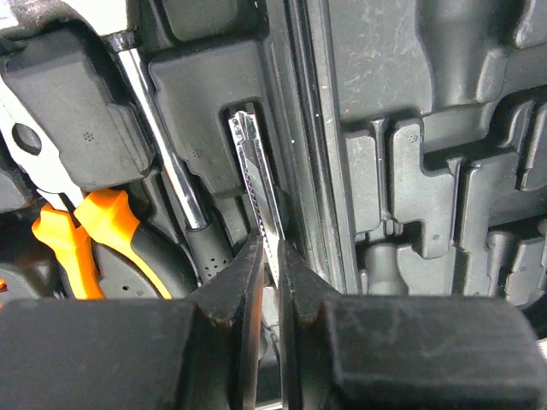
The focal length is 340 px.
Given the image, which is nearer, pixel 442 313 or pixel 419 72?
pixel 442 313

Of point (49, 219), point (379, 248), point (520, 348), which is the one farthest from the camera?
point (379, 248)

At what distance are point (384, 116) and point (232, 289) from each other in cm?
9.8

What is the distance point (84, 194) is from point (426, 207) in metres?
0.151

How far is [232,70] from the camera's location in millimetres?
115

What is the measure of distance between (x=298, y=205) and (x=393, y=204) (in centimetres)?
4.7

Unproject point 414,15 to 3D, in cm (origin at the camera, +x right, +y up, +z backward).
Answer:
(5.3, 7.1, -12.4)

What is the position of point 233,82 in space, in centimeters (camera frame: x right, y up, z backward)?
(-1.4, 4.4, -11.7)

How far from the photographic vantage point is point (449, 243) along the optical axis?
170mm

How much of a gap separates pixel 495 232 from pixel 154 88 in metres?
0.187

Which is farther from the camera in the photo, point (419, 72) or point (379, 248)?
point (379, 248)

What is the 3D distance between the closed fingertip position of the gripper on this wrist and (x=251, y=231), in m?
0.025

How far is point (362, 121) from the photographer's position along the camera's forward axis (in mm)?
140

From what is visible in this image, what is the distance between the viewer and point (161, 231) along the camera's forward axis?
6.36 inches

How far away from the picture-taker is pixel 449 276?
0.631 feet

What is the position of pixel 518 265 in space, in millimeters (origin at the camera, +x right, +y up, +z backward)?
(136, -32, -184)

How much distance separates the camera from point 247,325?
84 mm

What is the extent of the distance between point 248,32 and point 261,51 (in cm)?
1.2

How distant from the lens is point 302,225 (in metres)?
0.146

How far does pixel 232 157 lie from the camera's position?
0.132 metres

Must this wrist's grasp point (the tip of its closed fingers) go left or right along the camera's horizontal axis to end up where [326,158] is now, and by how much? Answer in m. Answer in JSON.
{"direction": "right", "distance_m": 0.023}

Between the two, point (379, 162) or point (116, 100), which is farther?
point (379, 162)

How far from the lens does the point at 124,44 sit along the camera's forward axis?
0.112 meters

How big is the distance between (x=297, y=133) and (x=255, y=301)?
6.2 centimetres

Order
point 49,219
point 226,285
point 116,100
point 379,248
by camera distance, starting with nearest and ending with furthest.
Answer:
point 226,285, point 116,100, point 49,219, point 379,248

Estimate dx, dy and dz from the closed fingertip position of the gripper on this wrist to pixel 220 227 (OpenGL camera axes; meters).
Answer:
(-0.024, 0.007, -0.012)

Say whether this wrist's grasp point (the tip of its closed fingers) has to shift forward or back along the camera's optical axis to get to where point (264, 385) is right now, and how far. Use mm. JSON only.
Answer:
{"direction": "forward", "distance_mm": 74}
